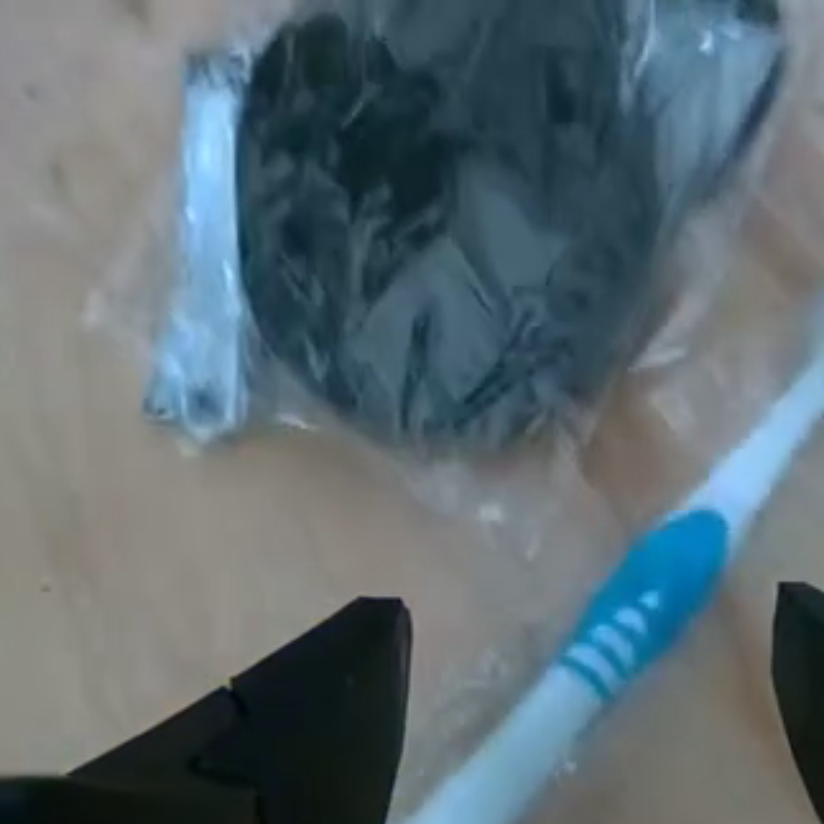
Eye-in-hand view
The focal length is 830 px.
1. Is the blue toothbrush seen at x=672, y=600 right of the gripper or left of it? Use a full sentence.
The blue toothbrush seen at x=672, y=600 is positioned to the gripper's right.
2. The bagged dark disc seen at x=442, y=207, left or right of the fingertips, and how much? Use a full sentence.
The lateral shift required before the jaws line up with the bagged dark disc seen at x=442, y=207 is 0.023 meters left.
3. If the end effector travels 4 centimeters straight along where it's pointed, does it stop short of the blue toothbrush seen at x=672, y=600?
No
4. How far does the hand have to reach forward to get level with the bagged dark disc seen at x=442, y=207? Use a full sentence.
The axial distance from the jaws to the bagged dark disc seen at x=442, y=207 is 0.064 meters.
